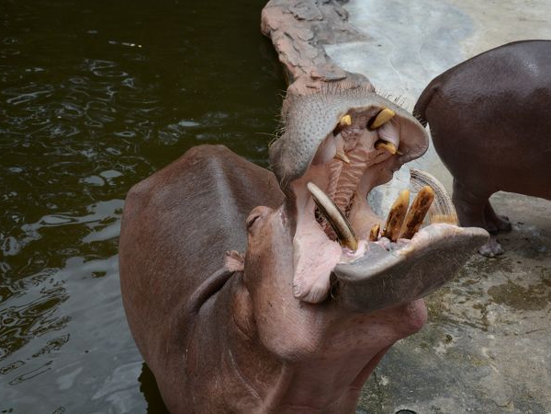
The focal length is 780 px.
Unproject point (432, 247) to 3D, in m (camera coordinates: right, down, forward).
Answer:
(0.30, 0.08, 1.48)

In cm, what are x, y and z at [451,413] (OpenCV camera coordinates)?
(66, 78, 295)

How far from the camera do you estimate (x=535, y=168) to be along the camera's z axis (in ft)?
12.5

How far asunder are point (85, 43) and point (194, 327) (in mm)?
4677

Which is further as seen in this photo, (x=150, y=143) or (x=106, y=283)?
(x=150, y=143)

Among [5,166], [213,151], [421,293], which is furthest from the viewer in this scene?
[5,166]

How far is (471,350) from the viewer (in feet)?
10.9

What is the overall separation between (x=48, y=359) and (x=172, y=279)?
1.18m

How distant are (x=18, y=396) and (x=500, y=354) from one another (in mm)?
2098

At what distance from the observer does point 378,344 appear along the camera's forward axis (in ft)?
5.83

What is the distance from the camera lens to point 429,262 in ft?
4.98

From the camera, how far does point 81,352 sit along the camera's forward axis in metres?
3.71

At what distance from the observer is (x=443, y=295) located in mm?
3662

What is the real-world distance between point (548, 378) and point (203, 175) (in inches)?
63.5

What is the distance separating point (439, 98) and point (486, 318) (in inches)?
46.4

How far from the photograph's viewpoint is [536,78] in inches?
148

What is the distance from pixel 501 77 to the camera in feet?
12.6

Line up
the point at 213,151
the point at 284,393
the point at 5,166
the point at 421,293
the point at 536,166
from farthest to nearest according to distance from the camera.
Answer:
the point at 5,166 > the point at 536,166 > the point at 213,151 > the point at 284,393 > the point at 421,293

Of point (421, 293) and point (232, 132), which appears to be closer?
point (421, 293)

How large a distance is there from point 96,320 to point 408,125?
8.50 ft

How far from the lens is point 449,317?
351cm

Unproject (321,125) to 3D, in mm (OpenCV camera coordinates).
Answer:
(95, -166, 1599)

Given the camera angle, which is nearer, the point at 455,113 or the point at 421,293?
the point at 421,293
